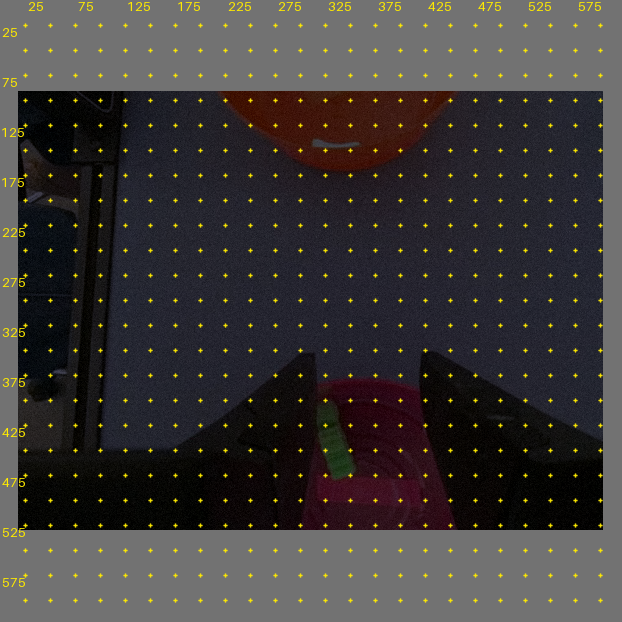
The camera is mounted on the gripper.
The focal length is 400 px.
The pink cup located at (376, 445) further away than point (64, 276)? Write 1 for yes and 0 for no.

0

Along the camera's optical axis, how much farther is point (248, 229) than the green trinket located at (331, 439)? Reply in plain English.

My estimate is 3.2 cm.

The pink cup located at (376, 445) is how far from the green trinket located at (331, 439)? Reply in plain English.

I'd say 2.7 cm.

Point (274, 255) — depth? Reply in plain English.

About 20.3 cm.

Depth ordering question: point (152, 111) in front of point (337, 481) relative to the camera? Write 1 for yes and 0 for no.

0

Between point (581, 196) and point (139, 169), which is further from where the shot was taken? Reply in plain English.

My answer is point (139, 169).

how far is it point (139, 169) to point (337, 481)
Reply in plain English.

Close to 19.2 cm.

